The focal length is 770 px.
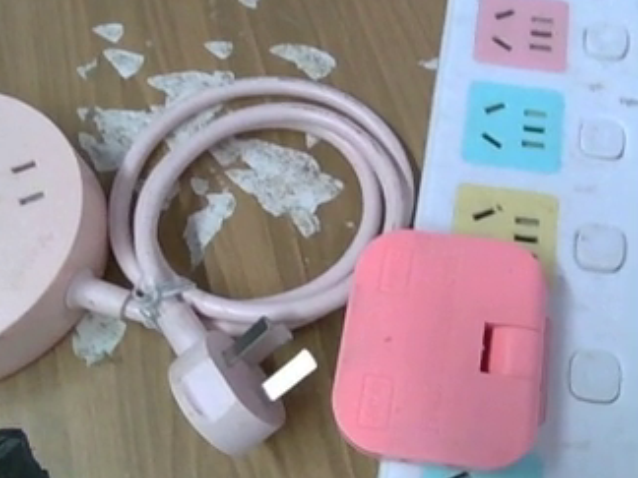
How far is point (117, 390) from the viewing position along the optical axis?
26.6 centimetres

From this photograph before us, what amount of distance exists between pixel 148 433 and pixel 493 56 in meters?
0.17

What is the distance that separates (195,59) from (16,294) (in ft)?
0.39

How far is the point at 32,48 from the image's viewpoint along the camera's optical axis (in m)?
0.33

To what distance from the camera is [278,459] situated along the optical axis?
25.3 cm

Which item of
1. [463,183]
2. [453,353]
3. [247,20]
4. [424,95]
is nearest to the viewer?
[453,353]

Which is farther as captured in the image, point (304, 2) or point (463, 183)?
point (304, 2)

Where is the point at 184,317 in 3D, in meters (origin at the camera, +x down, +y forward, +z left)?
(0.024, 0.247, 0.041)

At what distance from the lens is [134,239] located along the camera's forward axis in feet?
0.87

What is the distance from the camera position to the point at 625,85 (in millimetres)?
263

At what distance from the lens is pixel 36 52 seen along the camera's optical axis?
32.4 cm

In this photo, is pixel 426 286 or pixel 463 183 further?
pixel 463 183

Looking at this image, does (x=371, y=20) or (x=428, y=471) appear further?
(x=371, y=20)

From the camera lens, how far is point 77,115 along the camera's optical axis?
310mm

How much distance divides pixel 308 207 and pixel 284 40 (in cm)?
7.7

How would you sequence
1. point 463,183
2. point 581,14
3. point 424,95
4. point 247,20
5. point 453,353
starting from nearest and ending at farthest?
1. point 453,353
2. point 463,183
3. point 581,14
4. point 424,95
5. point 247,20

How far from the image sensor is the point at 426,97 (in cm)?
30.3

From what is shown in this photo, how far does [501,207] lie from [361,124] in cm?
7.2

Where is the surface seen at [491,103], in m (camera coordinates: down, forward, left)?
(-0.048, 0.264, -0.061)

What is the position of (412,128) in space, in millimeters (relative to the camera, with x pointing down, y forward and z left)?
(-43, 297, -37)

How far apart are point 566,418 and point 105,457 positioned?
14.5 centimetres

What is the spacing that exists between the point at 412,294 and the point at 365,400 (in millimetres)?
33

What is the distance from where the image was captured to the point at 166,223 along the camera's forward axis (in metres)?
0.29
